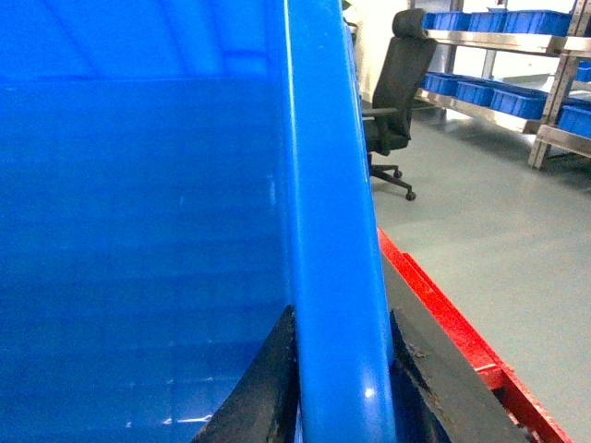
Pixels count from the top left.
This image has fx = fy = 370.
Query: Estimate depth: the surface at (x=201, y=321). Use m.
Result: 0.218 m
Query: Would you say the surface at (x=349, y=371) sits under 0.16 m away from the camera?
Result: yep
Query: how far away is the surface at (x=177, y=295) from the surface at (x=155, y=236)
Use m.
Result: 0.045 m
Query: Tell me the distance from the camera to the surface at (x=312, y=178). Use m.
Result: 0.078 m
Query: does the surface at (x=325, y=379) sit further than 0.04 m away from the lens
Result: yep
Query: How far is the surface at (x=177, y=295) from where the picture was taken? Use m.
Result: 0.224 m
